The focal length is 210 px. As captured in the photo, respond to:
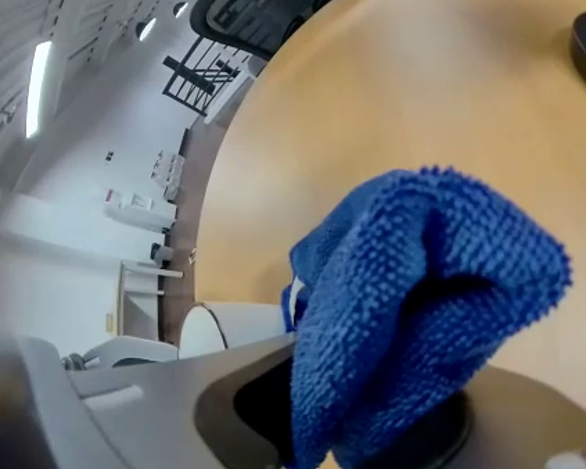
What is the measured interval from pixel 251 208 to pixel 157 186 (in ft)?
12.52

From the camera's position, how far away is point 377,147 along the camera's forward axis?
6.38 inches

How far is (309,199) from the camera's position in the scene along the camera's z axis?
20.8 cm

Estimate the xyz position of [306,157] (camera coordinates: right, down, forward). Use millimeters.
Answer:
(14, -86, 226)

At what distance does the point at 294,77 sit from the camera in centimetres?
30.0

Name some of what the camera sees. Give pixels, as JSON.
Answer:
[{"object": "cloth", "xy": [427, 300]}]

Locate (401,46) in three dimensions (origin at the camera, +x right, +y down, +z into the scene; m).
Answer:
(0.108, -0.211, 0.163)

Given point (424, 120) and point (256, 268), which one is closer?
point (424, 120)

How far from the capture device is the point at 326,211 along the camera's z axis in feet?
0.62

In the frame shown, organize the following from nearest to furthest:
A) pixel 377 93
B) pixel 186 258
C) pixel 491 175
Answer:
pixel 491 175
pixel 377 93
pixel 186 258

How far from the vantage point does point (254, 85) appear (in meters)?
0.41

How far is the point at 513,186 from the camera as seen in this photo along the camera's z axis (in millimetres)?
83

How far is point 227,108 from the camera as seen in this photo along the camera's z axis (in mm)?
2836

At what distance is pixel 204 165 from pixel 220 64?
170.2 cm

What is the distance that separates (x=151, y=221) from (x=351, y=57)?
3552mm

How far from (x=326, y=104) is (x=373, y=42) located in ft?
0.36

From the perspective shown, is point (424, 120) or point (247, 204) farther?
point (247, 204)

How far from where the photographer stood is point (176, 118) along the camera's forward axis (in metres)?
3.77
